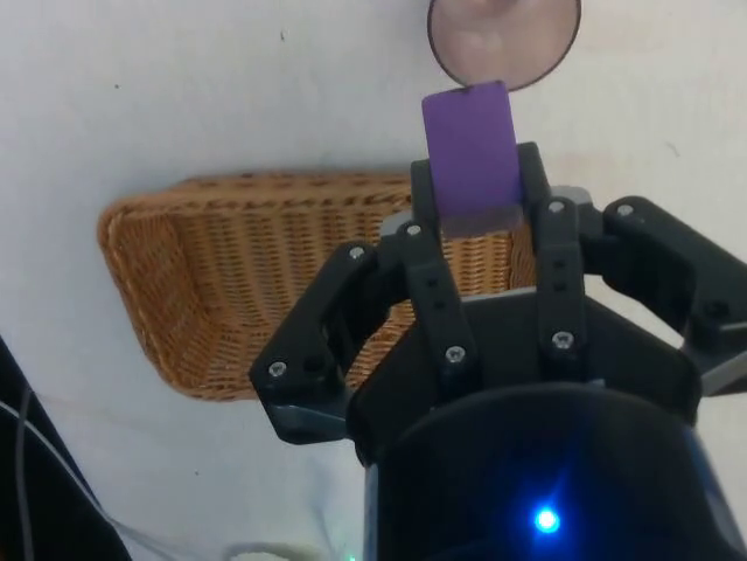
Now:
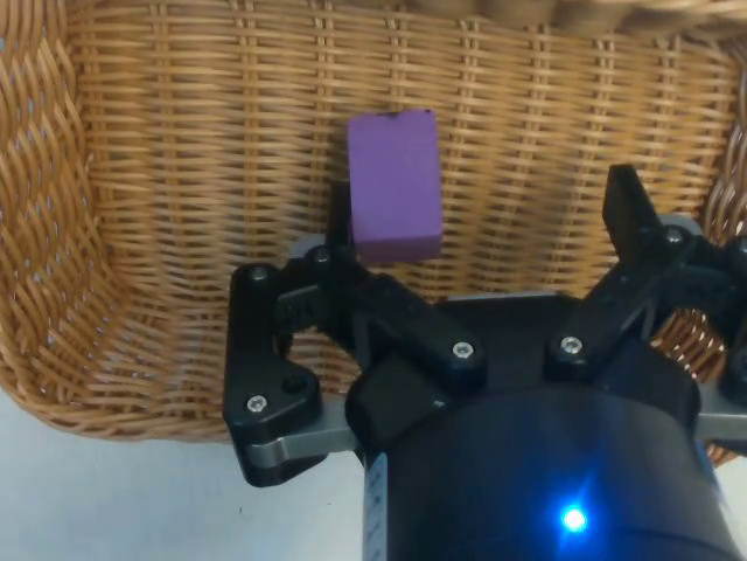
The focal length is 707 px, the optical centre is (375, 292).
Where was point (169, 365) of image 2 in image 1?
[244, 361]
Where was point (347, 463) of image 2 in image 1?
hidden
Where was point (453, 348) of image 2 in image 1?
moved
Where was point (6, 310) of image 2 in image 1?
[163, 348]
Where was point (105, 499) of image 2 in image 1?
[224, 429]
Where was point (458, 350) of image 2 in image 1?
moved
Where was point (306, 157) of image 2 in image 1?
[295, 256]
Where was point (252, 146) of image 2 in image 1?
[268, 255]
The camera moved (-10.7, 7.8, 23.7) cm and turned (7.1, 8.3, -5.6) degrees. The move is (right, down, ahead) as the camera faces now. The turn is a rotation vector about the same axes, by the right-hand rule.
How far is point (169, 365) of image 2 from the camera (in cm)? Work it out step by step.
In image 1: (244, 361)
Lens distortion: small
Without the rotation = (244, 361) rotated by (-7.1, -8.3, 5.6) degrees = (120, 436)
Shift in y = 436 - 365 = 71 px
Pixels from centre = 436 - 292 = 144 px
Depth = (focal length × move down - pixels from centre × move ahead) / shift = (707 × 7.8 - 144 × 23.7) / 71 = (5514.6 - 3412.8) / 71 = 2101.8 / 71 = 29.6 cm
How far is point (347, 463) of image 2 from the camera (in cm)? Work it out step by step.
In image 1: hidden, so can't triangulate
Depth ≈ 36.7 cm
